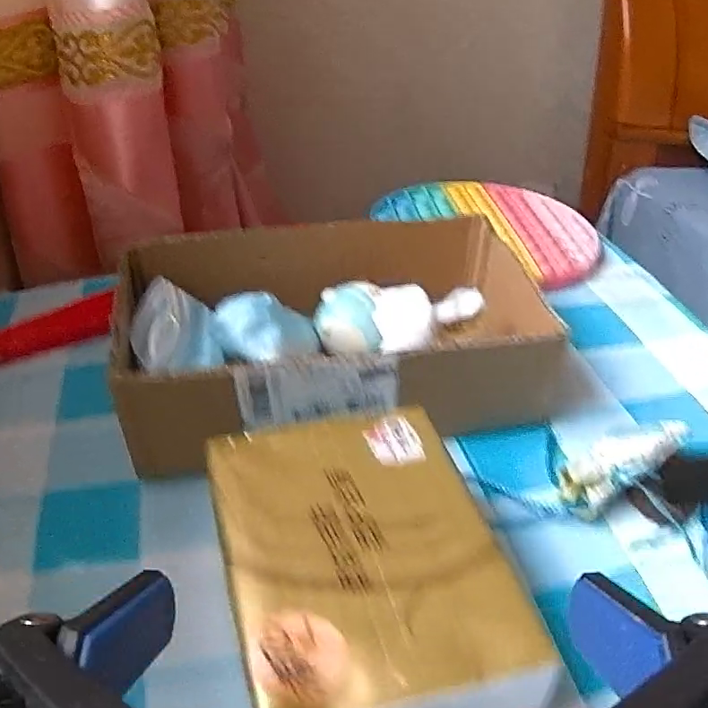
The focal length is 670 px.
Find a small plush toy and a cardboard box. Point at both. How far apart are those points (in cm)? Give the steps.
Small plush toy: pixel (358, 319), depth ≈ 37.0 cm
Cardboard box: pixel (387, 623), depth ≈ 20.0 cm
Gap across the image ≈ 12.0 cm
Depth gap = 37.0 − 20.0 = 17.0 cm
Distance = √(gap across the image² + depth gap²) = √(12.0² + 17.0²) = 20.8 cm
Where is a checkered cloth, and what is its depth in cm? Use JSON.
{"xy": [19, 505], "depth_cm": 31.3}
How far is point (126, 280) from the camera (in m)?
0.35
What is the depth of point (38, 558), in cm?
28.8
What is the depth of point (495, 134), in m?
1.19
